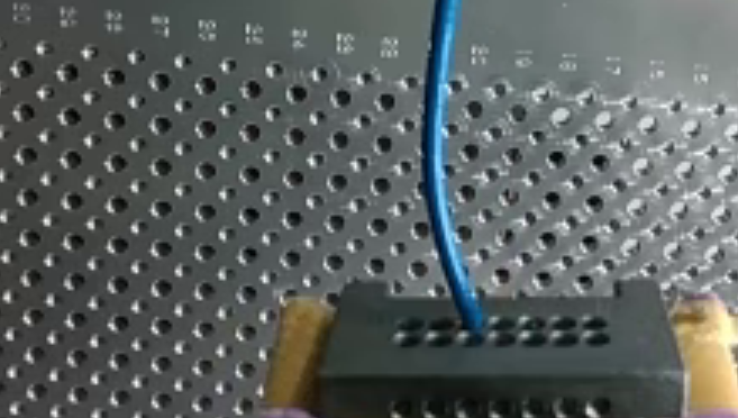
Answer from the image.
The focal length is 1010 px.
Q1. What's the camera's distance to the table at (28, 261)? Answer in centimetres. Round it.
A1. 50 centimetres

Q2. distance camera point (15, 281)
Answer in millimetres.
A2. 504 millimetres

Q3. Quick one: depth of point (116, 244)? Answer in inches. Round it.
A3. 20 inches

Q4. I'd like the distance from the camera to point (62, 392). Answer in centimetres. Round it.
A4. 52 centimetres

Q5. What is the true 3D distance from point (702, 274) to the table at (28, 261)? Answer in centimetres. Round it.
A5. 32 centimetres

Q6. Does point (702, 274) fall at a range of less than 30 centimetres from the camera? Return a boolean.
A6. false

